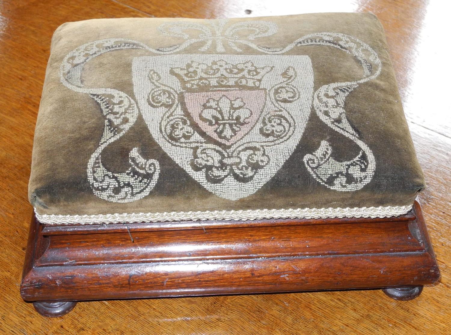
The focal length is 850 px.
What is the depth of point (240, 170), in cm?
62.6
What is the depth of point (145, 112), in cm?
64.8
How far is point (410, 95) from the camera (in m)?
0.865
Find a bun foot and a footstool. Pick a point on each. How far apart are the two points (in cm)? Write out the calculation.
Bun foot: at (54, 308), depth: about 69.3 cm
Footstool: at (222, 161), depth: about 62.7 cm
Offset in the image plane: about 18.2 cm
Depth offset = 69.3 - 62.7 = 6.6 cm
Total distance = sqrt(offset in the image plane^2 + depth offset^2) = sqrt(18.2^2 + 6.6^2) = 19.4 cm
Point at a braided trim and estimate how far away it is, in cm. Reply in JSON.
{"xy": [221, 215], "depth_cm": 64.3}
